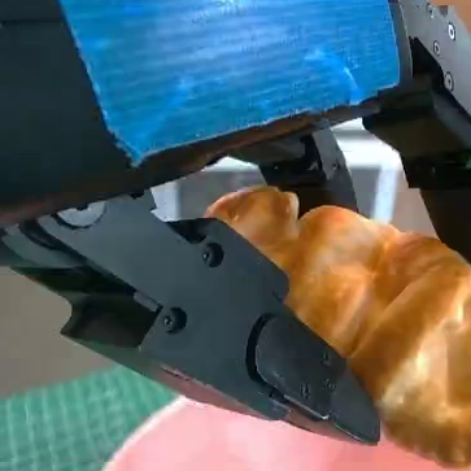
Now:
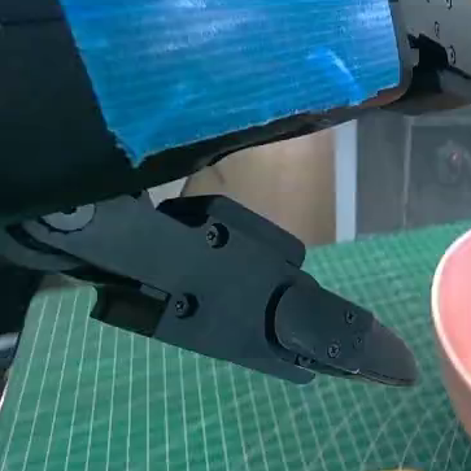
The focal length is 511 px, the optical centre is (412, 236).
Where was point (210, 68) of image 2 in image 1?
on the gripper
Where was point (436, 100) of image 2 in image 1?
on the gripper
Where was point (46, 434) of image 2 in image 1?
out of view
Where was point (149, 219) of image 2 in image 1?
on the gripper
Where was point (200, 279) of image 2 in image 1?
on the gripper
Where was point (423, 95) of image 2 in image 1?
on the gripper
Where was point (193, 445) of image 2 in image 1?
out of view
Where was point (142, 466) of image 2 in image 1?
out of view
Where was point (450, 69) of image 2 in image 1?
on the gripper
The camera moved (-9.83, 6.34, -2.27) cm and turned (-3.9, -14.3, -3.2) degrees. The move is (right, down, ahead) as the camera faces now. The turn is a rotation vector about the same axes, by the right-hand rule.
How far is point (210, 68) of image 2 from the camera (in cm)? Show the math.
In image 1: it moves with the camera, so can't triangulate
Depth: about 5.7 cm
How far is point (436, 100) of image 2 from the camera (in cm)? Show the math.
In image 1: it moves with the camera, so can't triangulate
Depth: about 12.0 cm
